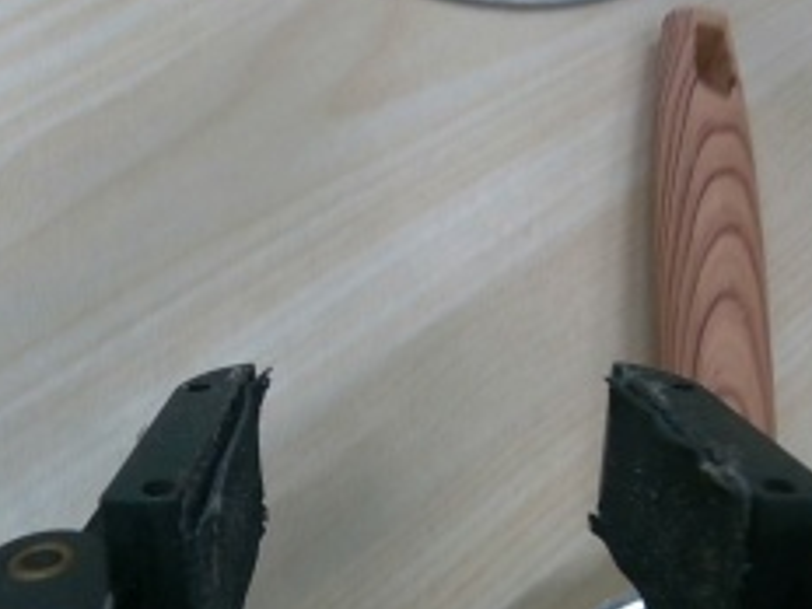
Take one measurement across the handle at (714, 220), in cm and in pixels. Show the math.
Physical size ≈ 2.0 cm
Endpoints: (655, 225), (756, 218)
Apparent size = √((756 − 655)² + (225 − 218)²) = 101 px
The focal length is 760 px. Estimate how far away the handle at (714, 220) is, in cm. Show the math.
Depth = focal length × physical size / apparent size = 760 × 2.0 / 101 = 15.0 cm
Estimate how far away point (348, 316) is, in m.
0.15
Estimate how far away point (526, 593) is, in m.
0.13
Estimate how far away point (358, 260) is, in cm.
15.2
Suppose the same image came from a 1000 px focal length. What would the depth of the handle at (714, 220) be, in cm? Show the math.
Depth = focal length × physical size / apparent size = 1000 × 2.0 / 101 = 19.8 cm
